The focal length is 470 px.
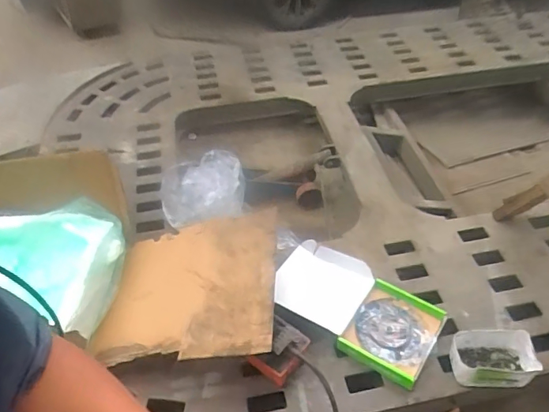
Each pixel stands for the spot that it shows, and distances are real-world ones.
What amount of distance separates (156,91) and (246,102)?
59.7cm

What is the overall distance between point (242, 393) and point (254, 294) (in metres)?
0.29

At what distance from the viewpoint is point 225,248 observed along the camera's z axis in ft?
4.91

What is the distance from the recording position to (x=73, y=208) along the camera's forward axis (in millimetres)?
1639

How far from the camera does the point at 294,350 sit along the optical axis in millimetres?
1275

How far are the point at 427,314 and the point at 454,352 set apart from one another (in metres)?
0.18

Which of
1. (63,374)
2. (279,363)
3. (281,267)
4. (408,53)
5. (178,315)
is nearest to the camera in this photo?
(63,374)

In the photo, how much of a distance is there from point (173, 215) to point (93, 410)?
4.419 feet

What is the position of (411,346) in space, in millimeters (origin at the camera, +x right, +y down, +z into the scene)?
(392, 404, 1364)

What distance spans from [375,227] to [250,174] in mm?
660

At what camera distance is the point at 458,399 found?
138.5 cm

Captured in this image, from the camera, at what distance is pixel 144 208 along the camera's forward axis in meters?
1.87

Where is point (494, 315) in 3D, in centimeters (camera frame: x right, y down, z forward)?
(67.7, 33.6, 146.1)

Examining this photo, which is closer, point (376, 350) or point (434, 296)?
point (376, 350)

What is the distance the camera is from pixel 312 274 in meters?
1.54

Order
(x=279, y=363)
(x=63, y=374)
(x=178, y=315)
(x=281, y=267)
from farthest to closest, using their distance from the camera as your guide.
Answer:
(x=281, y=267)
(x=178, y=315)
(x=279, y=363)
(x=63, y=374)

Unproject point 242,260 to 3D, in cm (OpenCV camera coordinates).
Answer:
(-9.5, 16.5, 142.7)

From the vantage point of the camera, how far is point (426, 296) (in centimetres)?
154.6

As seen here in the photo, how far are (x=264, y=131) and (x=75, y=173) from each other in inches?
44.11

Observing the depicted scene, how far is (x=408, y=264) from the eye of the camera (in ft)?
5.18

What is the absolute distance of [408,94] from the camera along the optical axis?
2.40m

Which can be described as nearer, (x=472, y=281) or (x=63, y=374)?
(x=63, y=374)

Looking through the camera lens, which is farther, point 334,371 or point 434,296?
point 434,296
